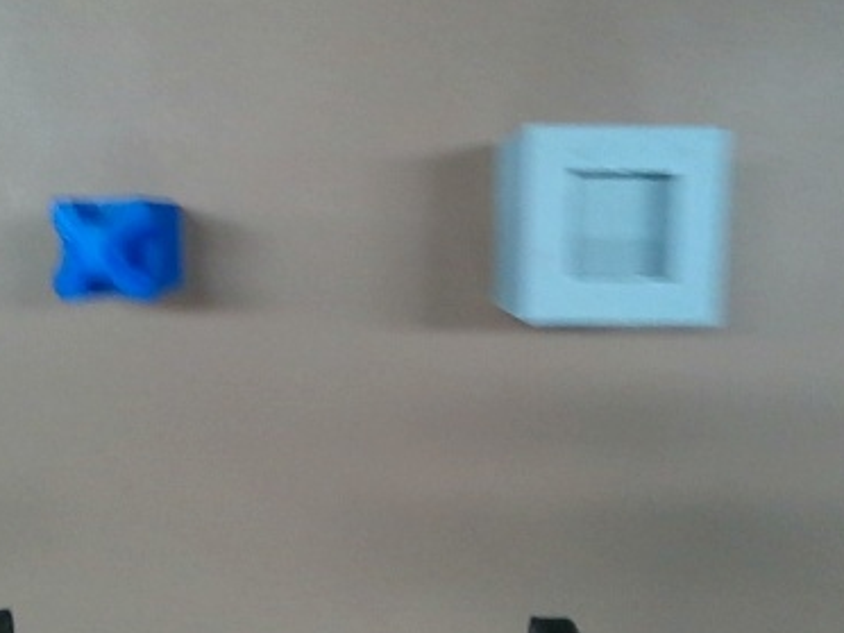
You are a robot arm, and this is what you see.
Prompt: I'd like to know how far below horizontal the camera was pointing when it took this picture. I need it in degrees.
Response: 81

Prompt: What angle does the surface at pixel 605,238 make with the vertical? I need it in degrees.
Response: 87

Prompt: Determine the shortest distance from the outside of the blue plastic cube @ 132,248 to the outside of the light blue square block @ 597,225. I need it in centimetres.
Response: 16

